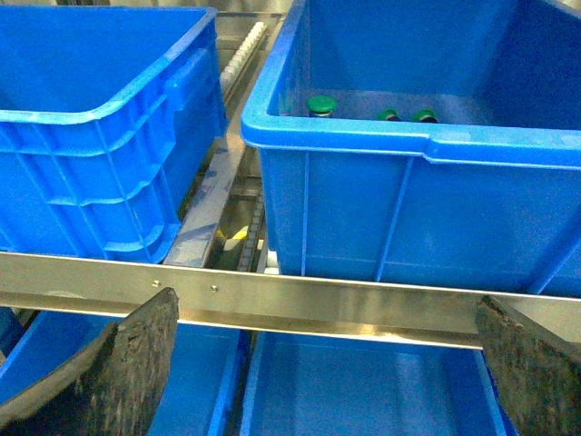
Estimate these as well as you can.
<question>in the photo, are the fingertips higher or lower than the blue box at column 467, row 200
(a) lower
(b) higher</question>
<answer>a</answer>
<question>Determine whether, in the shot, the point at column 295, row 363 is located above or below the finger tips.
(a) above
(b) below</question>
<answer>b</answer>
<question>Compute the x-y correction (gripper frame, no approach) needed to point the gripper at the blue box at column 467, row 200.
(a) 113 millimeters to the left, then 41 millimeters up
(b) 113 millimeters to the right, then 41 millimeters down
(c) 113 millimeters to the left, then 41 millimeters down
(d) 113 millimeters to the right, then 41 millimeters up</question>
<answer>b</answer>
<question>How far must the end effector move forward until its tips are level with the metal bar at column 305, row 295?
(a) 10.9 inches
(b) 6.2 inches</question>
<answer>b</answer>
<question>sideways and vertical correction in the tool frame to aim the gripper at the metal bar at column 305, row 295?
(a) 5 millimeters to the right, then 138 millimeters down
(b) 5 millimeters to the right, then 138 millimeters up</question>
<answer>a</answer>
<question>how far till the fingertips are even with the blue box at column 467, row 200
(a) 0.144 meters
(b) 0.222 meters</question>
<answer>a</answer>
